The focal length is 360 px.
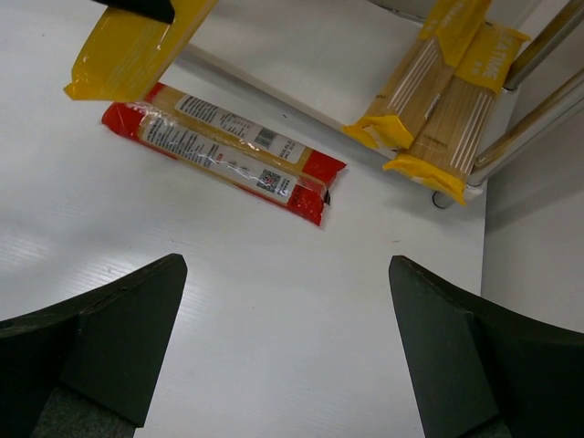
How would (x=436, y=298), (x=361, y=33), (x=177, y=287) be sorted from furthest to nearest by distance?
(x=361, y=33) → (x=177, y=287) → (x=436, y=298)

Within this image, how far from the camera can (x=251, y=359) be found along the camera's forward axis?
37.3cm

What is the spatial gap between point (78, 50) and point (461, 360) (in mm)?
574

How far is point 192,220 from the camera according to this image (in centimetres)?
41.5

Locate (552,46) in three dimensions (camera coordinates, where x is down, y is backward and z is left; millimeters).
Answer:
(-182, -381, -271)

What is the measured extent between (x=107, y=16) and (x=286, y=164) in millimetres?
221

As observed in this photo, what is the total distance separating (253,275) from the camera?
403 mm

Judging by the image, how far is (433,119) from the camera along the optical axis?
387mm

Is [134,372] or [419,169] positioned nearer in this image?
[134,372]

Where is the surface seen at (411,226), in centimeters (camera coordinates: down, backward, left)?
(1.3, -44.9, -14.0)

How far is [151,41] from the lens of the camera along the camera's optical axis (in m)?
0.309

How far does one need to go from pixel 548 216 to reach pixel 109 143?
0.521m

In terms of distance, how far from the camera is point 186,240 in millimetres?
406

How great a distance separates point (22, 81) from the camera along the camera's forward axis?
1.466ft

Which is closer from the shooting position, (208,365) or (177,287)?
(177,287)

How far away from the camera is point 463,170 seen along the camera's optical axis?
36.9cm

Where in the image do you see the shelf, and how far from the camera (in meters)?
(283, 64), 0.423 meters

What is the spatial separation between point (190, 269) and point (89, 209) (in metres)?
0.136
